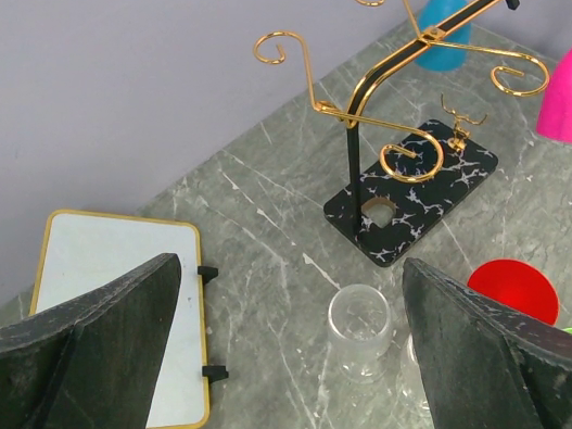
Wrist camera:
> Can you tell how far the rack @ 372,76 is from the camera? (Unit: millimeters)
427 millimeters.
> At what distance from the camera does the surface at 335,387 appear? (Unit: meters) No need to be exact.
0.54 meters.
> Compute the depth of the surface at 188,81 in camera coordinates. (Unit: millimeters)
663 millimeters.
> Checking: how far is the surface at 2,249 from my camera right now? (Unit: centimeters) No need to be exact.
63 centimeters.
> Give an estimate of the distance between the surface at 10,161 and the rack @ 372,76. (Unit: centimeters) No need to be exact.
48 centimeters.
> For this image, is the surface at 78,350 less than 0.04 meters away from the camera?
No.
